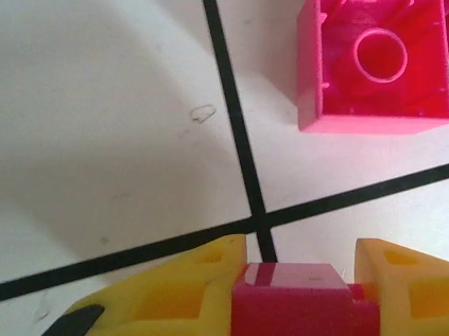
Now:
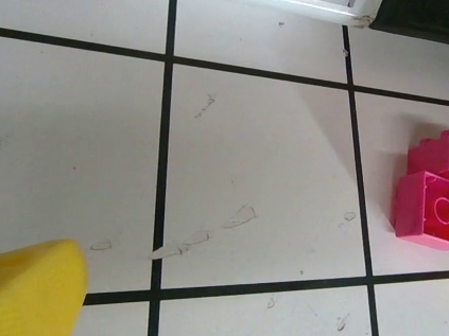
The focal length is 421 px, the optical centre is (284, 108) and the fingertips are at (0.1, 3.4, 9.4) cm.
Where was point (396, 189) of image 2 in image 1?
[297, 42]
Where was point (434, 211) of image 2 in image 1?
[355, 62]
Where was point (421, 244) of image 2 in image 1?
[356, 132]
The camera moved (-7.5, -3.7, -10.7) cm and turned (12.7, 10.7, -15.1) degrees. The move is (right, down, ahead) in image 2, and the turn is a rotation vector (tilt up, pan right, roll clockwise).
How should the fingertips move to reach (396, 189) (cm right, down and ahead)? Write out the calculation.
In image 1: (297, 42)
Lens distortion: small
With the camera's turn undone = (297, 42) rotated by (-12.7, -10.7, 15.1) degrees = (223, 130)
Disparity in x = 223 - 396 = -173 px
Pixels from centre = 223 - 284 = -61 px
Depth = (focal length * move right - pixels from centre * move ahead) / disparity = (421 * (-7.5) - (-61) * (-10.7)) / (-173) = (-3157.5 - 652.7) / (-173) = -3810.2 / (-173) = 22.0 cm
Right of the camera = (x - centre x) * depth / focal length = (396 - 284) * 22.0 / 421 = 5.9 cm
Down from the camera = (y - centre y) * depth / focal length = (189 - 108) * 22.0 / 421 = 4.2 cm
From the fingertips = (right, down, depth) - fingertips = (5.9, 4.2, 22.0) - (0.1, 3.4, 9.4) = (5.8, 0.8, 12.6) cm
Would closing now pinch that exact spot? no
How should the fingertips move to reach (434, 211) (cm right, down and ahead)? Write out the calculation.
In image 1: (355, 62)
Lens distortion: small
With the camera's turn undone = (355, 62) rotated by (-12.7, -10.7, 15.1) degrees = (274, 165)
Disparity in x = 274 - 434 = -160 px
Pixels from centre = 274 - 284 = -10 px
Depth = (focal length * move right - pixels from centre * move ahead) / disparity = (421 * (-7.5) - (-10) * (-10.7)) / (-160) = (-3157.5 - 107) / (-160) = -3264.5 / (-160) = 20.4 cm
Right of the camera = (x - centre x) * depth / focal length = (434 - 284) * 20.4 / 421 = 7.3 cm
Down from the camera = (y - centre y) * depth / focal length = (211 - 108) * 20.4 / 421 = 5.0 cm
From the fingertips = (right, down, depth) - fingertips = (7.3, 5.0, 20.4) - (0.1, 3.4, 9.4) = (7.2, 1.6, 11.0) cm
Would closing now pinch that exact spot? no
